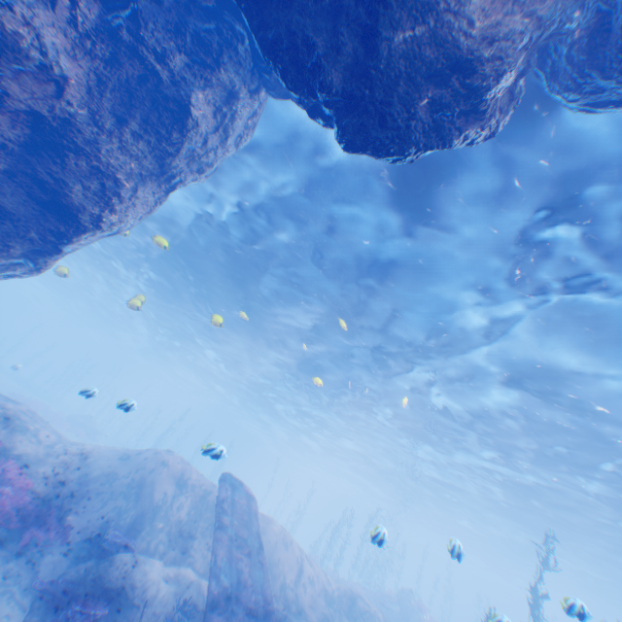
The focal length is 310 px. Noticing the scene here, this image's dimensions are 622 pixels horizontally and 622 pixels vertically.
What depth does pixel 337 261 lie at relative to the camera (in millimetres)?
13359

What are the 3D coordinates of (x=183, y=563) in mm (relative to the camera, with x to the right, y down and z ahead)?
(-4244, 8375, 10328)

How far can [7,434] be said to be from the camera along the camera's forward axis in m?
10.4

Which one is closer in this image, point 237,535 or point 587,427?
point 237,535

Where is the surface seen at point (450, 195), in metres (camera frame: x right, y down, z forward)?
(4.02, -3.32, 8.97)

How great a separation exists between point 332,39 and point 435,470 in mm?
32554

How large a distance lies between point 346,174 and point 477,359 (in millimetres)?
9893

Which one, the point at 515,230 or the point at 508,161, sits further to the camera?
the point at 515,230

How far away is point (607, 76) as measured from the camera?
15.9ft

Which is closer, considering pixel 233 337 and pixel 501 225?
pixel 501 225

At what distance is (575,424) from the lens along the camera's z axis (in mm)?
14141

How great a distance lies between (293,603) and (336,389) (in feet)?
47.2

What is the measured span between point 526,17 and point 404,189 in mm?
5232

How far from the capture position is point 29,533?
8.20 meters

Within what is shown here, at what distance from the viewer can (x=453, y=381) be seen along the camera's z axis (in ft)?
53.1

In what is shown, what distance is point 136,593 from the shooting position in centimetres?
788

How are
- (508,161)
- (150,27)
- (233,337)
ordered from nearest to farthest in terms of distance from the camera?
1. (150,27)
2. (508,161)
3. (233,337)

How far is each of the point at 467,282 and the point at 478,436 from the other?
1337cm

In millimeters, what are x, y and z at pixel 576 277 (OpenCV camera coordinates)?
(7732, -975, 9047)

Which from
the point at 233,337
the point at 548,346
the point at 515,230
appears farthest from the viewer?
the point at 233,337

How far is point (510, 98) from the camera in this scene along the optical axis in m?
5.42

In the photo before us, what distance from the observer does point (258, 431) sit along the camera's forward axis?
63125mm

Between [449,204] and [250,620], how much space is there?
499 inches
